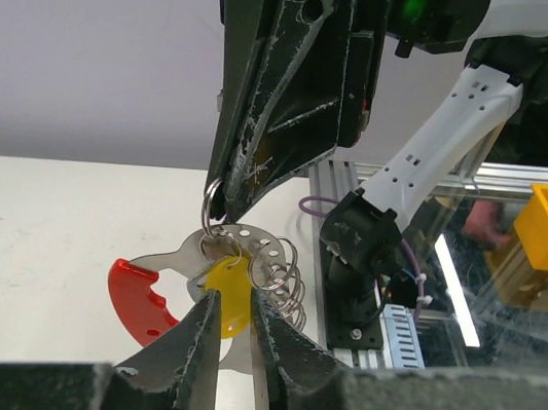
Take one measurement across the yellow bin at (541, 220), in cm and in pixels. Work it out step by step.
Physical size ≈ 12.8 cm
Edges: (539, 185), (539, 269)
Size in pixels = 269 − 185 = 84 px
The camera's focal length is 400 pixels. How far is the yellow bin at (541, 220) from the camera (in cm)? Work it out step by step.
Distance from the camera = focal length × physical size / size in pixels = 400 × 12.8 / 84 = 61.0 cm
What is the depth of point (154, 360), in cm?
8.2
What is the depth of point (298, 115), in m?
0.169
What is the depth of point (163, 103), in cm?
69.9
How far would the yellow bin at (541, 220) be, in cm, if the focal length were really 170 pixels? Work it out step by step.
Distance from the camera = focal length × physical size / size in pixels = 170 × 12.8 / 84 = 25.9 cm
